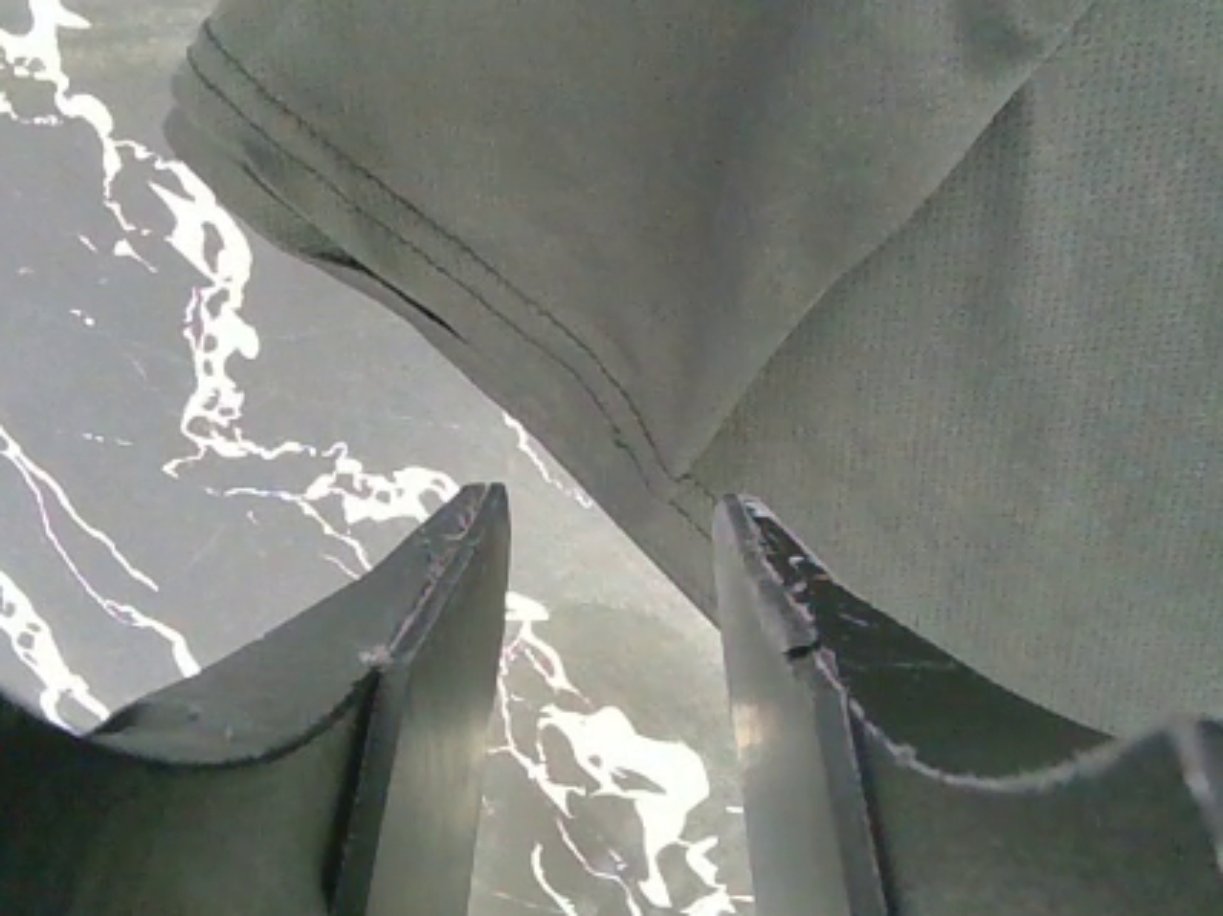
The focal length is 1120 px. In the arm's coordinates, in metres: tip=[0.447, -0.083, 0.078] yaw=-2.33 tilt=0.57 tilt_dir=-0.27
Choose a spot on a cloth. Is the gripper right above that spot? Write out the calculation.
Cloth: pixel (943, 116)
Going straight down, the gripper lands at: (715, 364)
Offset right in the image ~ 0.035 m
Offset up in the image ~ 0.047 m
Image right, in the arm's axes = (cos(yaw), sin(yaw)) = (cos(-2.33), sin(-2.33)) = (-0.688, -0.725)
Image up, in the arm's axes = (-sin(yaw), cos(yaw)) = (0.725, -0.688)
Move = offset right * image right + offset up * image up = 0.035 * (-0.688, -0.725) + 0.047 * (0.725, -0.688) = (0.010, -0.058) m
New position = tip + move = (0.447, -0.083) + (0.010, -0.058) = (0.457, -0.141) m
Distance to move = sqrt(0.010**2 + (-0.058)**2) = 0.059 m
Lined up (within 0.02 m)? 0.059 >= 0.02, so no
